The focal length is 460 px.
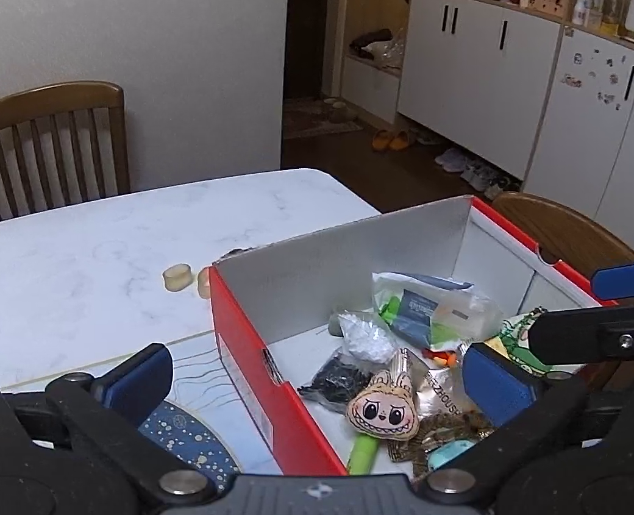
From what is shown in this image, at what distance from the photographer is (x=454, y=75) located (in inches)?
86.74

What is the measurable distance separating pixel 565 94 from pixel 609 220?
57.8 centimetres

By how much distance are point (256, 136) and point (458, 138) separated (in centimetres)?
134.1

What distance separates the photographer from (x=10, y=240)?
50.6cm

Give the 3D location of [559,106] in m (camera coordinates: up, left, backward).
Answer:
(0.654, -1.069, -1.725)

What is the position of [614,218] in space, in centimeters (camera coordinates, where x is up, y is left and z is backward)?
(15.4, -126.8, -164.2)

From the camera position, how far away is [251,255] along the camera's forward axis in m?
0.351

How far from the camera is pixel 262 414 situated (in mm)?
317

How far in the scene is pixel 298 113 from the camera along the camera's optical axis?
9.789 ft

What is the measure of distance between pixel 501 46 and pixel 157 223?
1965mm

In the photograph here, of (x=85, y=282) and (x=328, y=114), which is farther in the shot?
(x=328, y=114)

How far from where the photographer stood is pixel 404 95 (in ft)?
8.511

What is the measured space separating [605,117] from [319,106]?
1.987 metres

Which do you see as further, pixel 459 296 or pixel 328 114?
pixel 328 114

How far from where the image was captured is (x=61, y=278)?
465 millimetres

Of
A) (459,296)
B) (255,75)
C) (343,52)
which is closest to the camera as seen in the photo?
(459,296)

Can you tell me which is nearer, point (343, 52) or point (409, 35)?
point (409, 35)

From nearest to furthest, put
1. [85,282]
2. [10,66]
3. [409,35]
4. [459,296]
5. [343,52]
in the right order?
[459,296]
[85,282]
[10,66]
[409,35]
[343,52]

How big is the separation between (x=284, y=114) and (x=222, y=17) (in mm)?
1805

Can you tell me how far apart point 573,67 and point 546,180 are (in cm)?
54.7

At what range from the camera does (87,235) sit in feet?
1.740

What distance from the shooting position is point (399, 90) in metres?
2.621

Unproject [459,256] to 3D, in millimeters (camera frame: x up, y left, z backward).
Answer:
(1, -159, -495)
